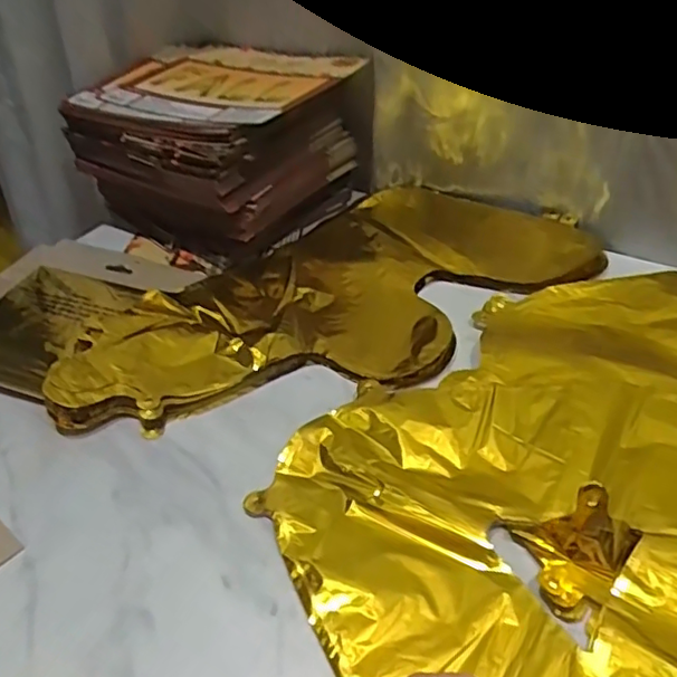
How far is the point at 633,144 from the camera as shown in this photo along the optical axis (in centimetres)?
50.6

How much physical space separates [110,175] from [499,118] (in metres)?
0.36

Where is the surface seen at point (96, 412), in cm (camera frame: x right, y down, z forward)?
(-15.9, 4.9, 43.4)

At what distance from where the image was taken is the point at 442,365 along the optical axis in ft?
1.50

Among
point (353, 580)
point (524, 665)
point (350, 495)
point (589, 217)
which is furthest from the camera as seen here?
point (589, 217)

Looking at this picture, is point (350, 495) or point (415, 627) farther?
point (350, 495)

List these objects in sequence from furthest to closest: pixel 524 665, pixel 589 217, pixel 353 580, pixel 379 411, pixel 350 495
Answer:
pixel 589 217 → pixel 379 411 → pixel 350 495 → pixel 353 580 → pixel 524 665

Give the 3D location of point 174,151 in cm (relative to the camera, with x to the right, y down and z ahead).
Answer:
(-13.0, -14.8, 52.2)

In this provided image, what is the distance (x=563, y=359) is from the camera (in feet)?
1.44

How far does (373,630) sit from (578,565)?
0.359 feet

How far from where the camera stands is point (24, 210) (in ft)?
2.32

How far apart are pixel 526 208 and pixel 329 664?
0.46 meters

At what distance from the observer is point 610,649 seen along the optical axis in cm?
29.6

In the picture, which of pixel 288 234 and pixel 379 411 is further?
pixel 288 234

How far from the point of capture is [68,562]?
1.190ft

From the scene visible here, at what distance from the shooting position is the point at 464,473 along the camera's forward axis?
1.261 ft

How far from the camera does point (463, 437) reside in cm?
40.1

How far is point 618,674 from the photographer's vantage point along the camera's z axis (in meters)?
0.29

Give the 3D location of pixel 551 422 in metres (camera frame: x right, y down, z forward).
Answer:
(0.128, 0.051, 0.396)

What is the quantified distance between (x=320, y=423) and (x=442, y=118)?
1.061 ft

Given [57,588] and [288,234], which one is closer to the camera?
[57,588]

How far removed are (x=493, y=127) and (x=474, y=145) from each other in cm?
2.2

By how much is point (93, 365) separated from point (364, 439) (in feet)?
0.64
